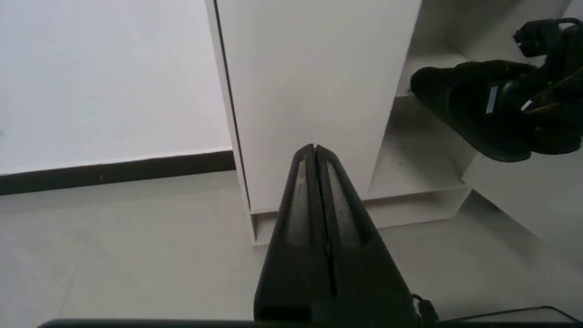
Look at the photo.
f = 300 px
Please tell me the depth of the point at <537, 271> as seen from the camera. 51 centimeters.
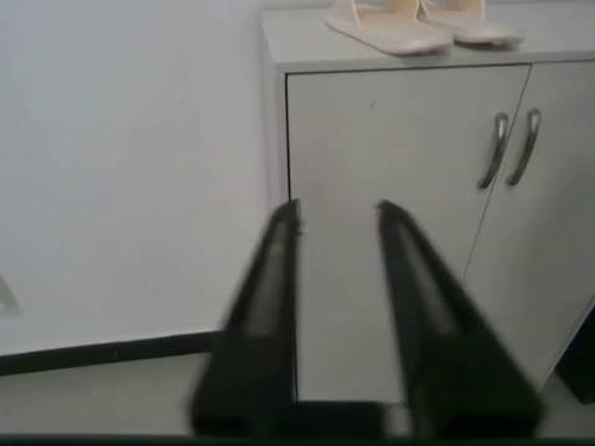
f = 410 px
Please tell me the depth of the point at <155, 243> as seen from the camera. 61 centimeters.
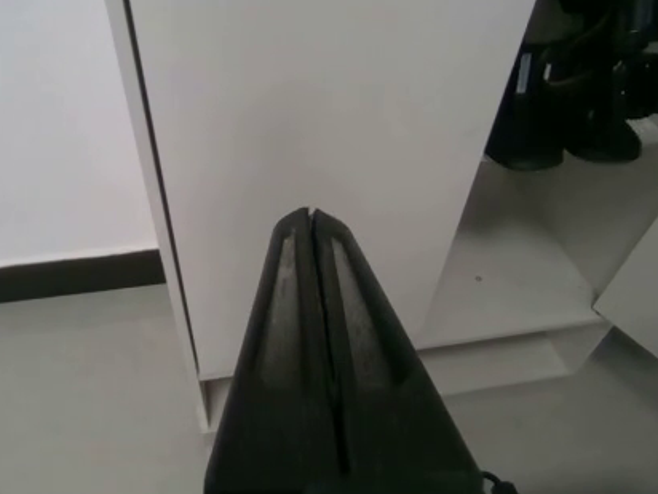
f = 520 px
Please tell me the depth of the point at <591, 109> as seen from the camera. 34 centimeters.
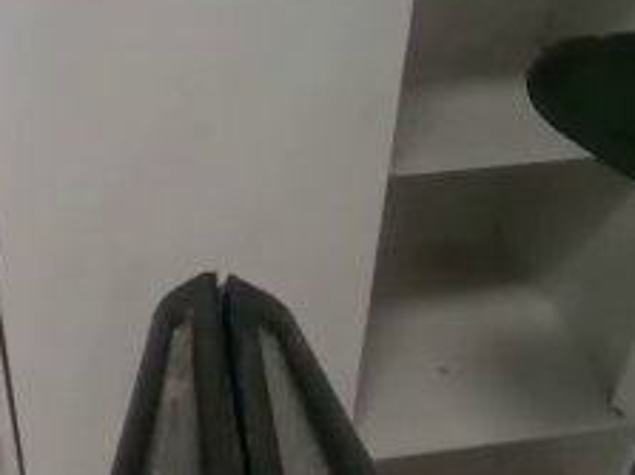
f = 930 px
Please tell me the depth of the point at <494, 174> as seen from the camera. 71 centimeters.
